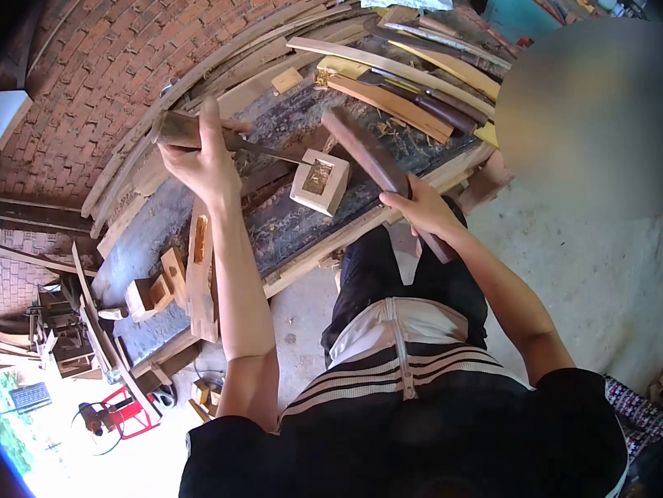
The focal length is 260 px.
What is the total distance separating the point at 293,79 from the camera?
0.51 m

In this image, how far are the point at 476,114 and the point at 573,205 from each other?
115.3cm

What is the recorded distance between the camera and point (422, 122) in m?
0.44

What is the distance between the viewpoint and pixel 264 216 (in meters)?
0.53

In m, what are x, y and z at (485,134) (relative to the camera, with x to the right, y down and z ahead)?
(0.316, -0.239, 0.419)

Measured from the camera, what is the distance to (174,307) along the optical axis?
578mm

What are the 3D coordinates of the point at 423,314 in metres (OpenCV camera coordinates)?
(0.150, 0.106, 0.387)

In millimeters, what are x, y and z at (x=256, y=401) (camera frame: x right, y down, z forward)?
(-86, 169, 239)

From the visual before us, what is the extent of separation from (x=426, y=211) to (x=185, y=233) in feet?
1.95

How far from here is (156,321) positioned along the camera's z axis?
0.60 metres

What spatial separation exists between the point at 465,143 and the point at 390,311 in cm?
37.1

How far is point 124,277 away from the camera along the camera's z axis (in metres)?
0.63

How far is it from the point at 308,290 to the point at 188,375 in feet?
3.47

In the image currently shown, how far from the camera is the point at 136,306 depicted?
0.54 m

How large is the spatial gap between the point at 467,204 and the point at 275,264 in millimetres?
896

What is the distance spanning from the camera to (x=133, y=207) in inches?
36.25

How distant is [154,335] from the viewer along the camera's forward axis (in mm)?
599
